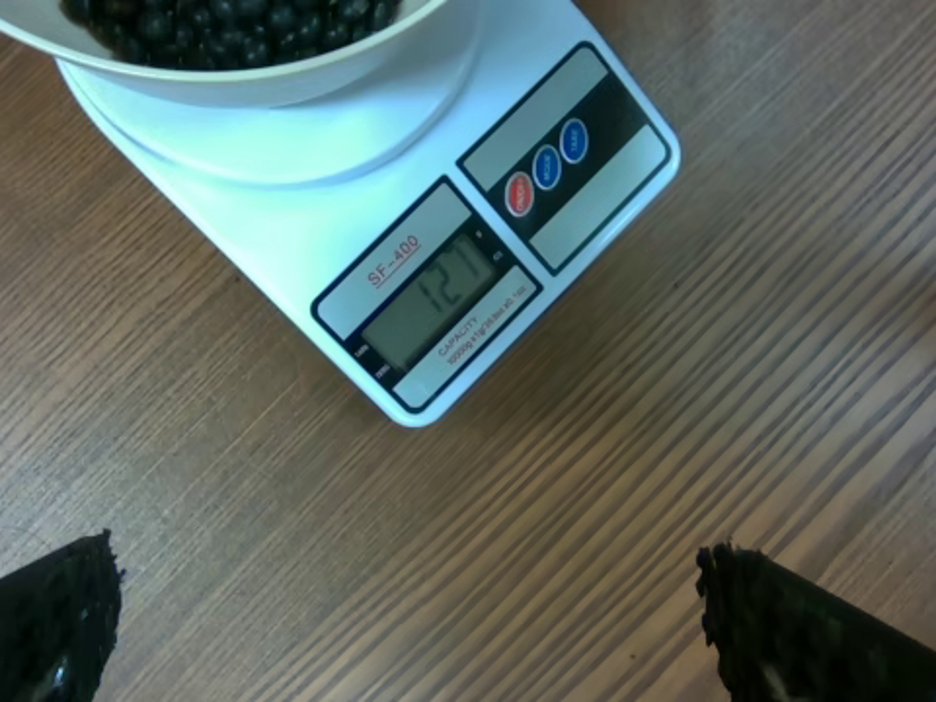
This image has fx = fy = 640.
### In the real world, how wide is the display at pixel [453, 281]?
I'd put it at 20 millimeters.

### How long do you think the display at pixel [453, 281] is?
Estimated 50 millimeters.

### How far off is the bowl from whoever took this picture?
Estimated at 144 millimeters.

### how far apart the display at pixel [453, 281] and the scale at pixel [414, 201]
About 31 millimeters, straight-line.

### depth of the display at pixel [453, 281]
227 millimeters or so.

